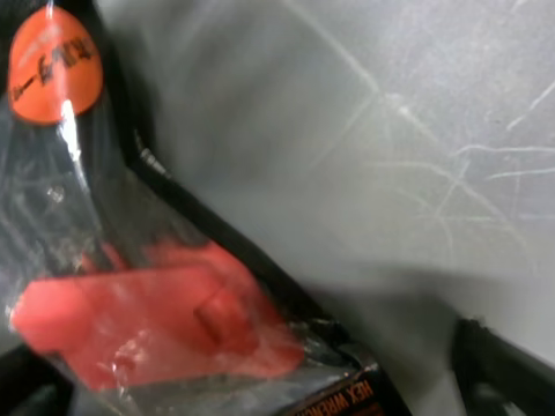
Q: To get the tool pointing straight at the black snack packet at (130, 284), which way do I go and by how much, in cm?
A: 2.6 cm left, then 2.7 cm up
